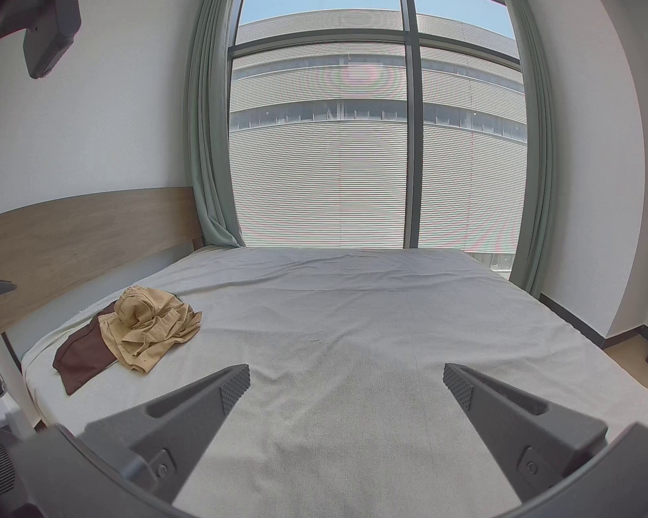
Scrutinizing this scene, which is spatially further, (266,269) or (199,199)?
(199,199)

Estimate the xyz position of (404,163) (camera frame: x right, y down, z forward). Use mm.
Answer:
(582, -711, 1400)

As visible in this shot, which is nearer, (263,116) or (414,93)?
(414,93)

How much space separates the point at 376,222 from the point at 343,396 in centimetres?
134.1

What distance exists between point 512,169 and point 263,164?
1.915 meters

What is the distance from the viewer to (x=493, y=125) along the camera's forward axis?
110.1 centimetres

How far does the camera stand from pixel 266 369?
1.438 feet

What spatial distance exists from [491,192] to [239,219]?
1951 millimetres

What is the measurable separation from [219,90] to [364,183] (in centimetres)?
129.0

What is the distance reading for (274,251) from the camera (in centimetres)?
140.6

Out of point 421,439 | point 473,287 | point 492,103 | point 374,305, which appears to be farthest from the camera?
point 492,103

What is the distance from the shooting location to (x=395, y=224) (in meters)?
1.528

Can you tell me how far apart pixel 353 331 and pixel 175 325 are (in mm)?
515

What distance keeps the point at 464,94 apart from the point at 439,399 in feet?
6.085

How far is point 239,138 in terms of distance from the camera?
1.423 m

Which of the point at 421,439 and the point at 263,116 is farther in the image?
the point at 263,116

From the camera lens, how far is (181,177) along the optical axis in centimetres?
137.9

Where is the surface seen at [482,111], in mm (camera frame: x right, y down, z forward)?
(1149, -1111, 1094)

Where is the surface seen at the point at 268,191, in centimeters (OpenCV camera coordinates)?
(-41.8, -50.1, 151.4)

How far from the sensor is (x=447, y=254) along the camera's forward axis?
123.3cm

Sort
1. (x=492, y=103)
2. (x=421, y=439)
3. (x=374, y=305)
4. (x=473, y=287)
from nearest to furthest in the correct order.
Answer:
(x=421, y=439), (x=374, y=305), (x=473, y=287), (x=492, y=103)

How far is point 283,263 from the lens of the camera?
1.165m

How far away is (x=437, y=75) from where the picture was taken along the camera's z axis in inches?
42.71
